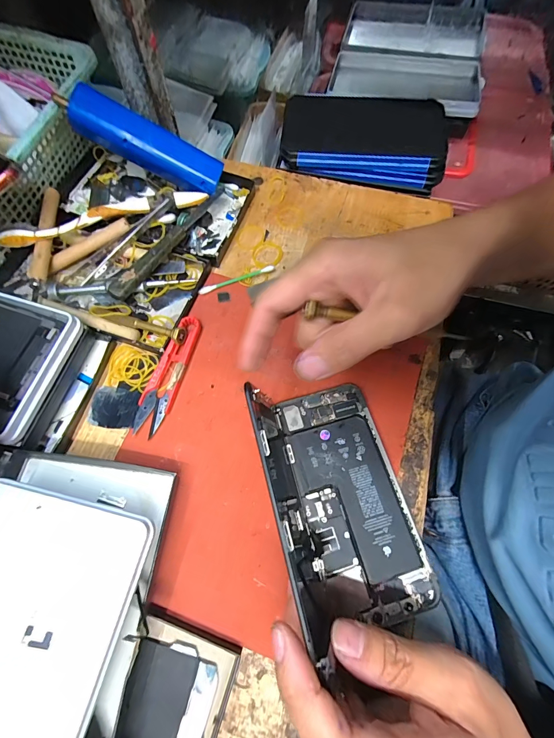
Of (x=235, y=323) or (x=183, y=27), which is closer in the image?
(x=235, y=323)

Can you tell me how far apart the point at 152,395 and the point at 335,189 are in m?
0.281

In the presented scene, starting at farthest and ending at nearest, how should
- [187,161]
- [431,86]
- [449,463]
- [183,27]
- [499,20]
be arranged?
[183,27] > [499,20] > [431,86] > [449,463] > [187,161]

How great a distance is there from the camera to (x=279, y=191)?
0.350m

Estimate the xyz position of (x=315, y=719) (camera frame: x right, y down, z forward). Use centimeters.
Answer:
(1.4, 13.3, 12.5)

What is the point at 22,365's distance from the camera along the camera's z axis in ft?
0.800

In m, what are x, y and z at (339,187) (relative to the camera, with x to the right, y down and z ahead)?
(0.067, -0.193, 0.352)

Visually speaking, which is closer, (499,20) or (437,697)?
(437,697)

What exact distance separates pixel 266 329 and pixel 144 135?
0.756 feet

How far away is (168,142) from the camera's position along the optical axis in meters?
0.299

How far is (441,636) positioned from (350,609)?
0.557 ft

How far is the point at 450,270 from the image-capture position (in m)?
0.172

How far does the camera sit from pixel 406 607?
0.211 meters

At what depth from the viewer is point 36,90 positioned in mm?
319

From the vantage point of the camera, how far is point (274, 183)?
1.158ft

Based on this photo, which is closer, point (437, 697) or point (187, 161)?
point (437, 697)

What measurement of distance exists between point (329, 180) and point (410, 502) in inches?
12.75

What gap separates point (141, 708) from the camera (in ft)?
0.643

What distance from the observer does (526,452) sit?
267 mm

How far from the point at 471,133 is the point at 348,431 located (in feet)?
1.378

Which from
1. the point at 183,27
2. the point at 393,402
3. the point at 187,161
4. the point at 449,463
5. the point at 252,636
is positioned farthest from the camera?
the point at 183,27

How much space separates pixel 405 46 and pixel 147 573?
2.107ft

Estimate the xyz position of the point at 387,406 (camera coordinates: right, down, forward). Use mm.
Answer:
(89, 30, 266)
